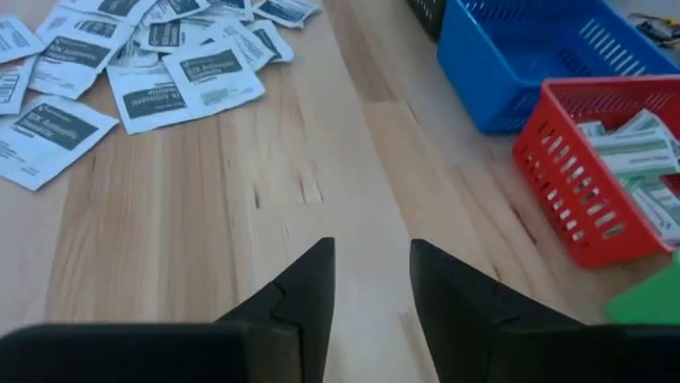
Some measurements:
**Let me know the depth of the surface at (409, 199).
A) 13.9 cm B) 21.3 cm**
B

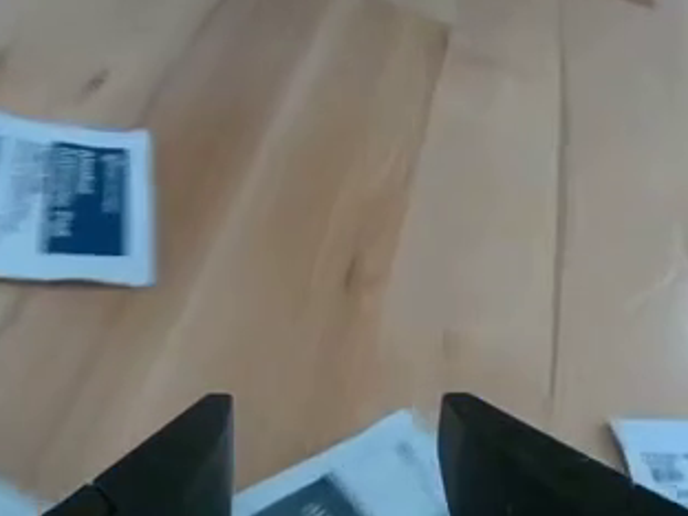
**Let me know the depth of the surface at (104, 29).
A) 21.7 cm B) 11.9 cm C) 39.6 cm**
A

